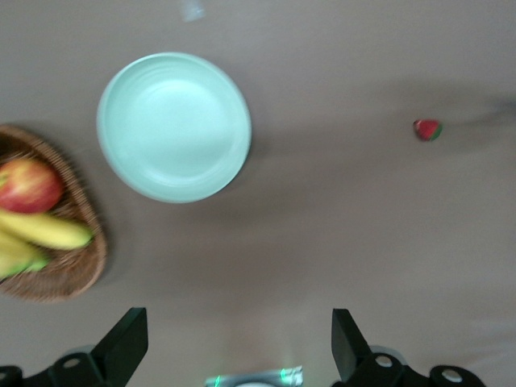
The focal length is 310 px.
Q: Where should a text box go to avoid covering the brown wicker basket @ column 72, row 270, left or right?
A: right
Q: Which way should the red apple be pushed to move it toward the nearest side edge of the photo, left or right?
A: left
